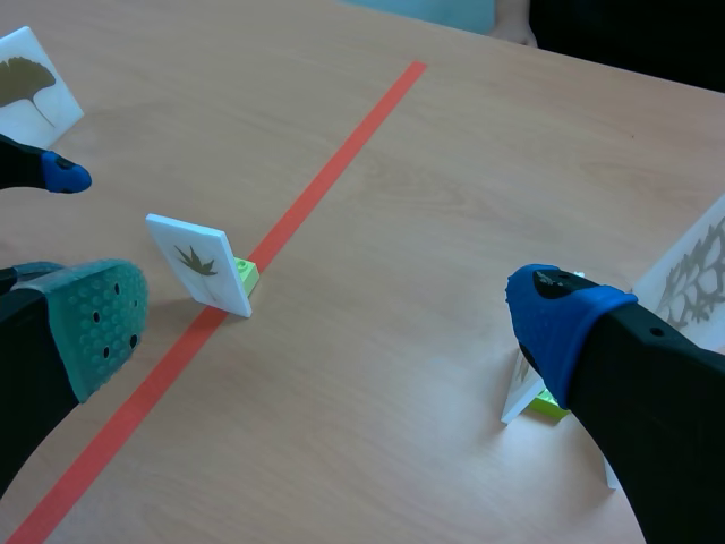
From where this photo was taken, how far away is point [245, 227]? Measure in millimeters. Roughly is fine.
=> 401 mm
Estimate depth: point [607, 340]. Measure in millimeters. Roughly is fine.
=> 82 mm
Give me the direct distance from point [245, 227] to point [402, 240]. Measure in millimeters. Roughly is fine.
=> 142 mm
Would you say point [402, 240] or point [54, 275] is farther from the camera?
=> Point [402, 240]
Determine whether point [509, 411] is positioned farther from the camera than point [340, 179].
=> Nope
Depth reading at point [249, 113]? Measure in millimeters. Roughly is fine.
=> 493 mm
